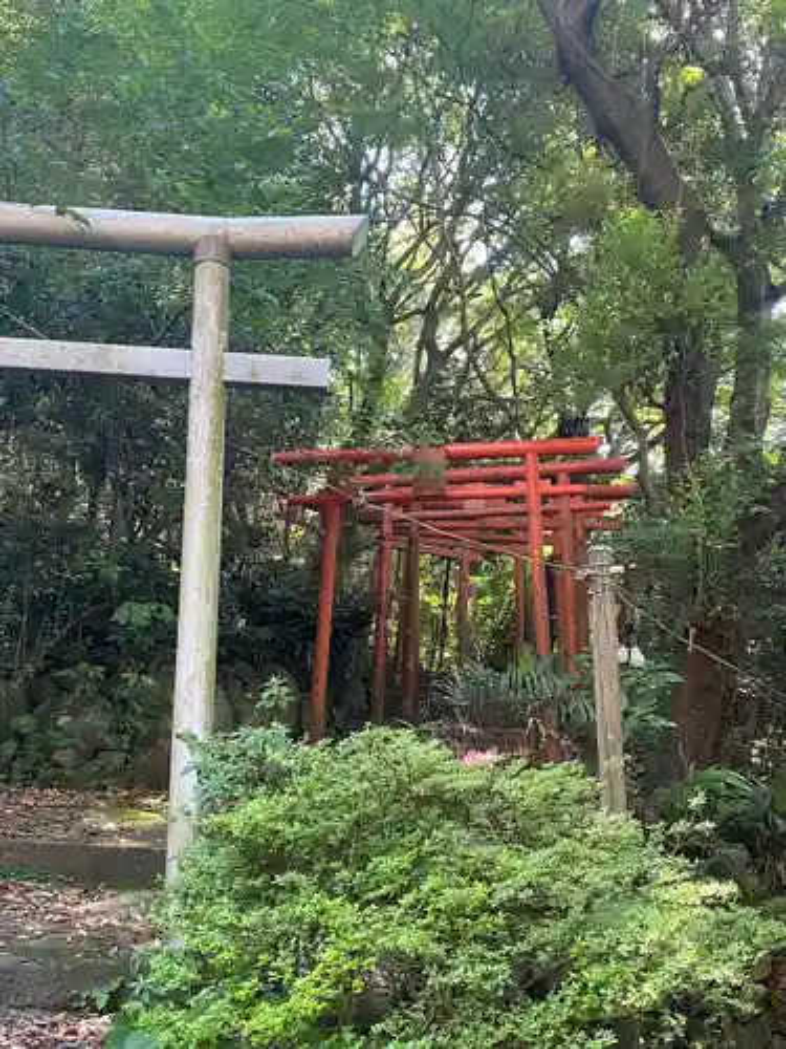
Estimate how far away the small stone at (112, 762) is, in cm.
799.2
